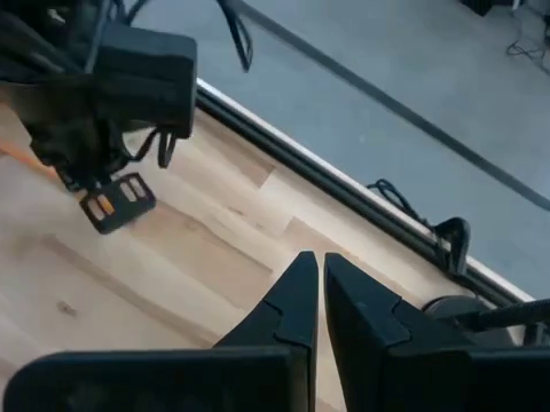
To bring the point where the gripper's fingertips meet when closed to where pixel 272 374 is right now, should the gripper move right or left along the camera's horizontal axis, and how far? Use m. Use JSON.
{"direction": "left", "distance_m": 0.016}

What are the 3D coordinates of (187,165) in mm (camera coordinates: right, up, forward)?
(-107, 50, 464)

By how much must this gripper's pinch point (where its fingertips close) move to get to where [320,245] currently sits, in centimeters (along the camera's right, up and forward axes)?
(4.1, -3.1, 35.1)

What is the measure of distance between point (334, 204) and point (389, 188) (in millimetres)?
100

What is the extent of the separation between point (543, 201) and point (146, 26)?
1.990m

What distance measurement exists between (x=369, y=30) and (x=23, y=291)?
6.576 ft

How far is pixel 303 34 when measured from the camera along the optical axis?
1.816m

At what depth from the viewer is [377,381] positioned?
0.064 metres

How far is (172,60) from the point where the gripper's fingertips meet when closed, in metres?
0.194

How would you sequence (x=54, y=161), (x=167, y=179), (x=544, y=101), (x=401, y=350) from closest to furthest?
1. (x=401, y=350)
2. (x=54, y=161)
3. (x=167, y=179)
4. (x=544, y=101)

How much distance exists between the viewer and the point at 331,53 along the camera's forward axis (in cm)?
180.9

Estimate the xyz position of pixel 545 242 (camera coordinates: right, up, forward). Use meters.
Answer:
(1.228, -0.164, 1.617)

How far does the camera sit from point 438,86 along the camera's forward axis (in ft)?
6.142

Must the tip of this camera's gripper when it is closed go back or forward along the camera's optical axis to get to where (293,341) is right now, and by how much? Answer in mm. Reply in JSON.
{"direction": "back", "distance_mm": 50}

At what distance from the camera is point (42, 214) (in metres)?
0.405

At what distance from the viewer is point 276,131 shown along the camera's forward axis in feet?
1.655

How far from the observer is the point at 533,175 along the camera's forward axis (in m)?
1.760

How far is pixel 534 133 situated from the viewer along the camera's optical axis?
1.881 m

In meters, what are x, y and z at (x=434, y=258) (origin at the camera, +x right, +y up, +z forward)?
(0.208, -0.068, 0.475)

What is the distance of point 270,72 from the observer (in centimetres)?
168.1

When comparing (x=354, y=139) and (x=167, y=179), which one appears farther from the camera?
(x=354, y=139)

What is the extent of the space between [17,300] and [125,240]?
0.110 m

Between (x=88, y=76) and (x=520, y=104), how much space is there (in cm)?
229.9

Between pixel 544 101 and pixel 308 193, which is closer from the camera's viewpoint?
pixel 308 193

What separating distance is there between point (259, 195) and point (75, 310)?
0.762ft

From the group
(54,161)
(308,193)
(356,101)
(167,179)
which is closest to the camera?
(54,161)

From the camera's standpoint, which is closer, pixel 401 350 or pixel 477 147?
pixel 401 350
